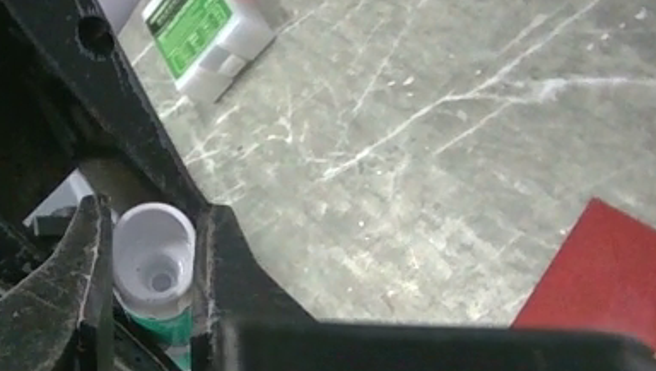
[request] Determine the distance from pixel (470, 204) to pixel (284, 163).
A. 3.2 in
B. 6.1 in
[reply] B. 6.1 in
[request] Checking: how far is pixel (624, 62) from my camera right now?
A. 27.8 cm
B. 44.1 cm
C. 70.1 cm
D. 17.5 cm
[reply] B. 44.1 cm
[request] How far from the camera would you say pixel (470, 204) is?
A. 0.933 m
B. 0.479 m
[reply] B. 0.479 m
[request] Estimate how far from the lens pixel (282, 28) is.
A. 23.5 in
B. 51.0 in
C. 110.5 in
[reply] A. 23.5 in
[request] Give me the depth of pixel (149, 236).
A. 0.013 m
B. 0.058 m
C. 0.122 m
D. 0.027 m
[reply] C. 0.122 m
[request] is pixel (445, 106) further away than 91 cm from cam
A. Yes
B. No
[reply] B. No
